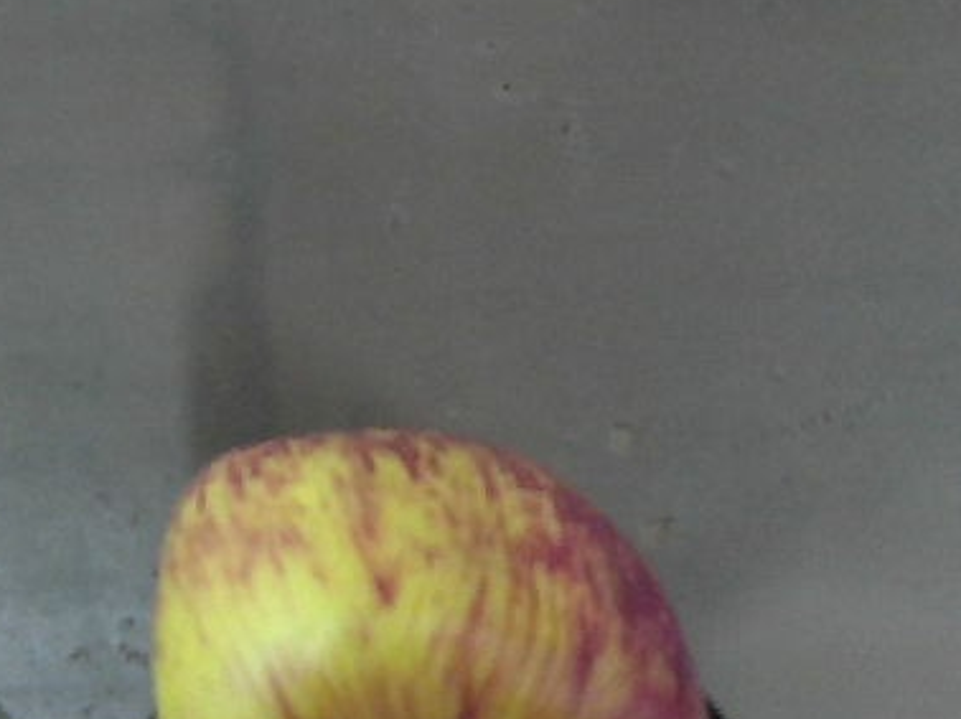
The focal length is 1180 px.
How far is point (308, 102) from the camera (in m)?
0.16
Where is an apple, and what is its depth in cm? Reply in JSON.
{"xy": [430, 705], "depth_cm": 10.0}
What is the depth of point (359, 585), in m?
0.10
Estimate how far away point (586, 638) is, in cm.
10.5
